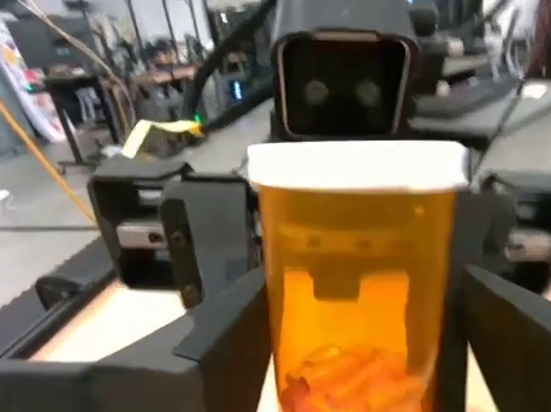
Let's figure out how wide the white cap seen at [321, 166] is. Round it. I'd say 1 cm.
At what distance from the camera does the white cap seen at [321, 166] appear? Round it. The camera is 8 cm from the white cap seen at [321, 166].
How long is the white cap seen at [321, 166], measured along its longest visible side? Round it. My estimate is 5 cm.
